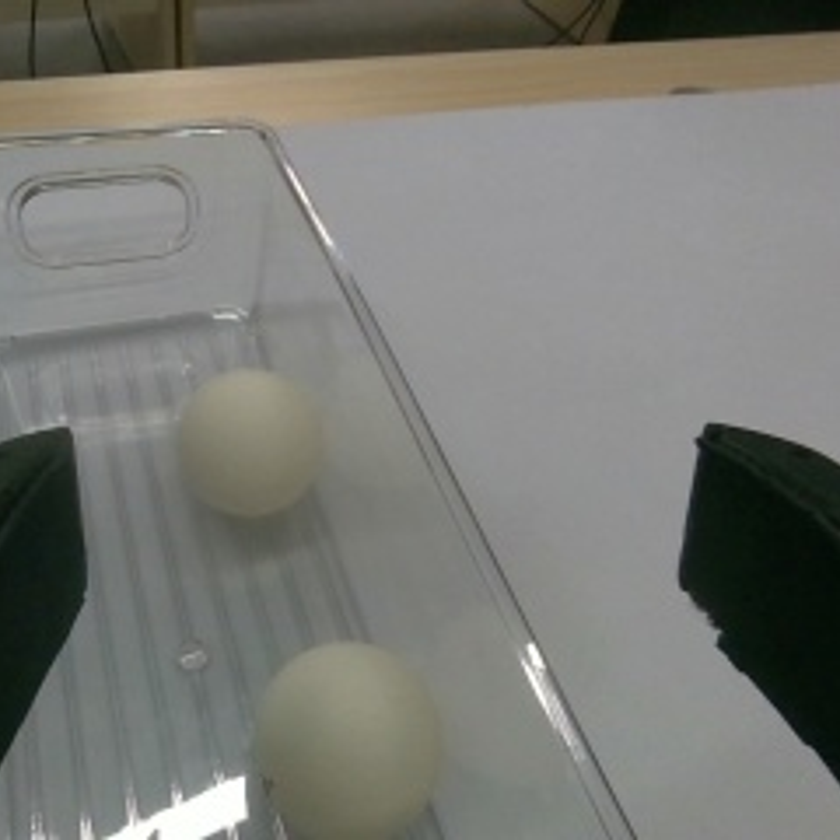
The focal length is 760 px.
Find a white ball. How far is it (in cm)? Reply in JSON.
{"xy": [250, 421], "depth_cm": 19.9}
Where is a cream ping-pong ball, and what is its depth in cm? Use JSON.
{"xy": [348, 743], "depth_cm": 14.6}
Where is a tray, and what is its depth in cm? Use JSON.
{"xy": [124, 267], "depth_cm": 25.3}
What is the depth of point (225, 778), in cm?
18.0
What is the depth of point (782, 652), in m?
0.08
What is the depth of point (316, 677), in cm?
15.3
